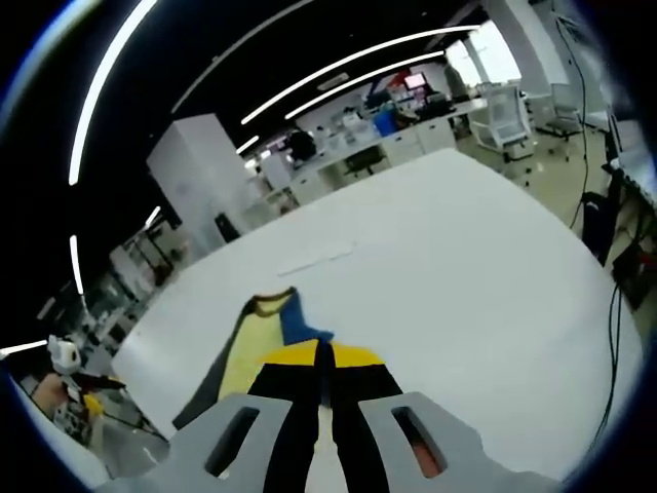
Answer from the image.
How far off is pixel x=298, y=125 from whoever took this picture? Answer in m. Return JSON.
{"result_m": 6.50}

Estimate how far from the lens pixel x=202, y=153 is. Answer in m. Return JSON.
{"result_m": 2.64}

between pixel x=410, y=355 and pixel x=266, y=244 which is further from camera
Return JSON.
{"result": "pixel x=266, y=244"}

Give me the range from the camera to pixel x=204, y=250. Answer in m. Return JSON.
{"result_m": 3.24}

Find which of pixel x=364, y=295 and pixel x=283, y=138 lies farther from the camera. Return JSON.
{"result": "pixel x=283, y=138"}

